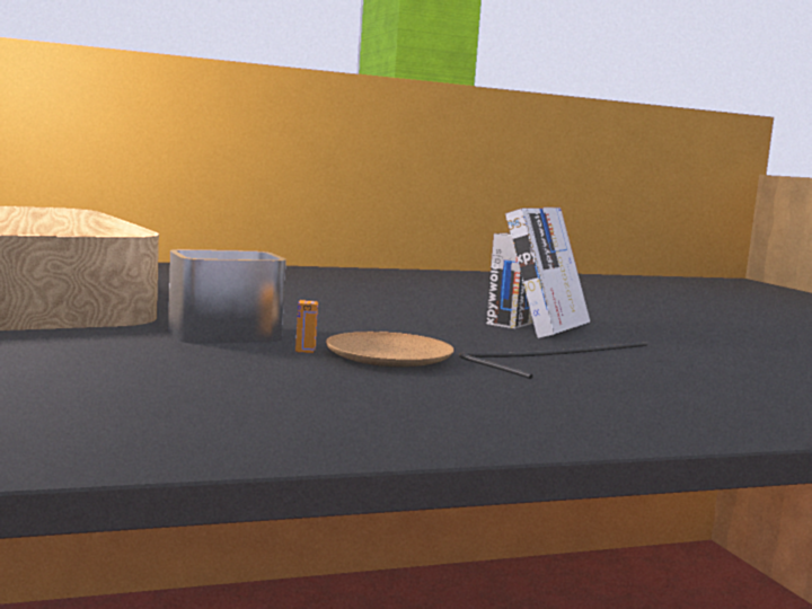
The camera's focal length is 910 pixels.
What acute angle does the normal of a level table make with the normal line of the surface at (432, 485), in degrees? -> 90°
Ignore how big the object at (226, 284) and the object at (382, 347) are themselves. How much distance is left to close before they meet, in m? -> 0.066m
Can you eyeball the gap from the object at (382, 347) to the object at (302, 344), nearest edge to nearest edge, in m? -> 0.012m
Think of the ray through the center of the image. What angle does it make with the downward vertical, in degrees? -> 81°
